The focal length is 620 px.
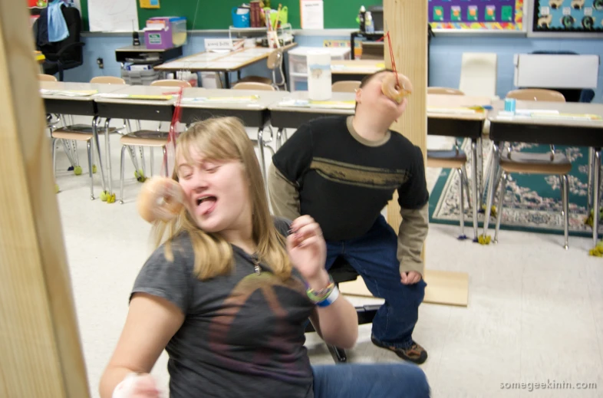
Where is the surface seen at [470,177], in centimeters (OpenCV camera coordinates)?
(120, -15, 439)

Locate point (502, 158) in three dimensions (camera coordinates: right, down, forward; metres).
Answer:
(1.10, -0.22, 3.38)

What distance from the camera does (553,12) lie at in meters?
6.01

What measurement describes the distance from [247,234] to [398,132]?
125 centimetres

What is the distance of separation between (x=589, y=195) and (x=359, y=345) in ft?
6.51

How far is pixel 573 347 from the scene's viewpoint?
2.46m

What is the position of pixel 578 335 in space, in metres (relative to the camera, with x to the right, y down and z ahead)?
(1.13, 0.56, 2.54)

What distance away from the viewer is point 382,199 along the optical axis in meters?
2.14

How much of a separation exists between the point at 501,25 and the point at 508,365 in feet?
15.5

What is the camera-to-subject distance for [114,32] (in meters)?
7.80

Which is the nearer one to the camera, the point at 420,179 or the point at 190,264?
the point at 190,264

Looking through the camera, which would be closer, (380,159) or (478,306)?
(380,159)

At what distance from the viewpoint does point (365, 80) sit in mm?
2141

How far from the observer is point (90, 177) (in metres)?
4.56

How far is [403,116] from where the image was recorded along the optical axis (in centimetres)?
249

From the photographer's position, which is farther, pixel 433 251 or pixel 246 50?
pixel 246 50

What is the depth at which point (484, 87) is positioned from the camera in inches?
234

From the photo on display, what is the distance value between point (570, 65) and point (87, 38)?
5770mm

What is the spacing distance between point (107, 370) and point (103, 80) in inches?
174

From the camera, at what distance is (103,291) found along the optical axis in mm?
3018

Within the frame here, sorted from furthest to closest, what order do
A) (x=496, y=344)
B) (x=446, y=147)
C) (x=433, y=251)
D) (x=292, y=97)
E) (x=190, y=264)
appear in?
1. (x=446, y=147)
2. (x=292, y=97)
3. (x=433, y=251)
4. (x=496, y=344)
5. (x=190, y=264)

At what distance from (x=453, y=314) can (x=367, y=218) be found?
0.84m

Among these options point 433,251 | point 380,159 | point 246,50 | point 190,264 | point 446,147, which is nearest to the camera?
point 190,264
